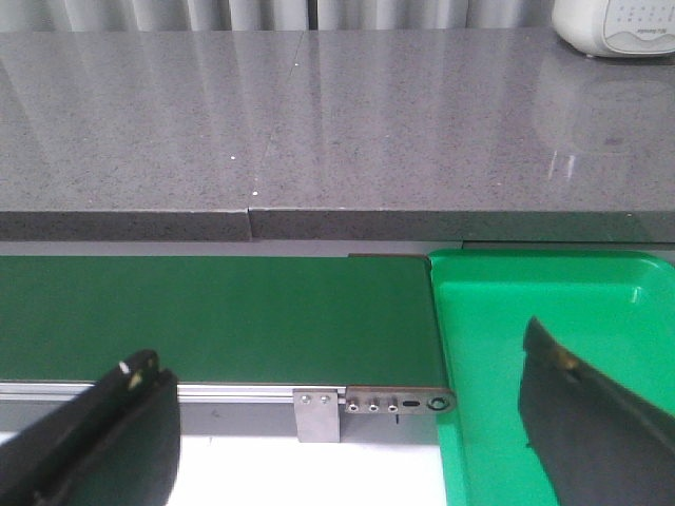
If the metal bracket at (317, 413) were slid to the bright green board at (224, 318), which way would it move in the image, down or up?
Answer:
Up
Which direction should the gripper move sideways to give the bright green board at (224, 318) a wide berth?
Answer:
Right
Is moving the gripper left a move away from the metal bracket?
Answer:
No
